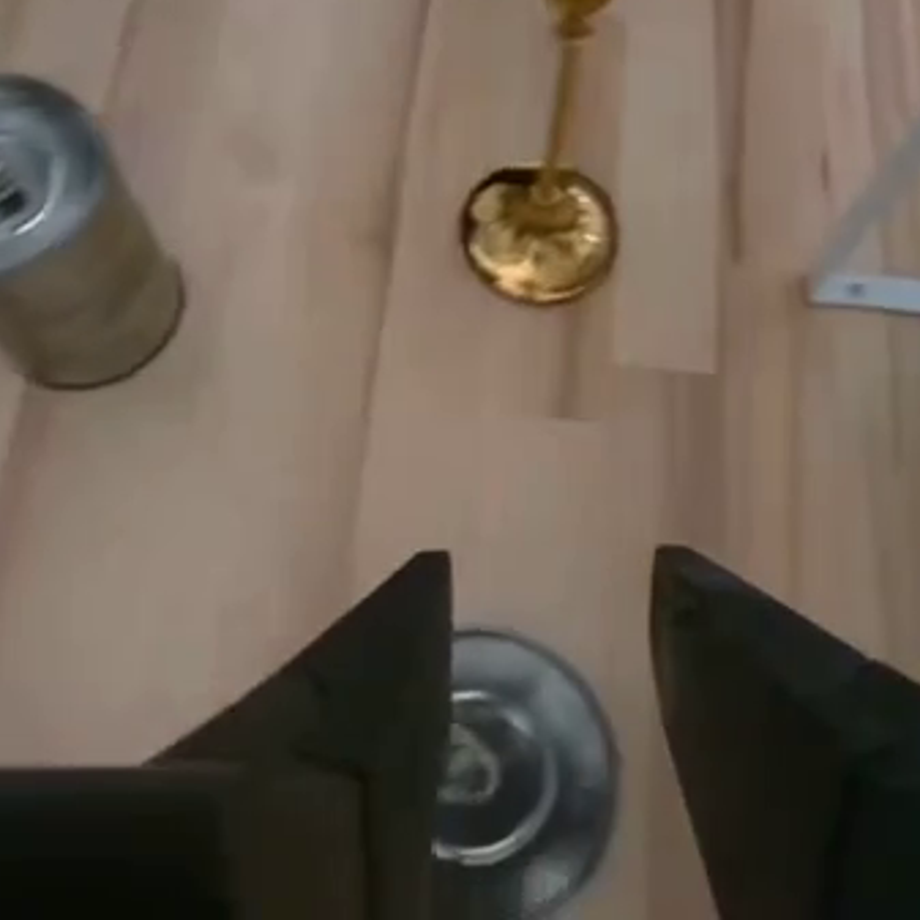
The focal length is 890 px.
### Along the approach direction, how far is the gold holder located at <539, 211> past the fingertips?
Approximately 0.280 meters.

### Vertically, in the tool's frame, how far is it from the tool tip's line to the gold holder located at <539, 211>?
Jog 0.014 meters up.

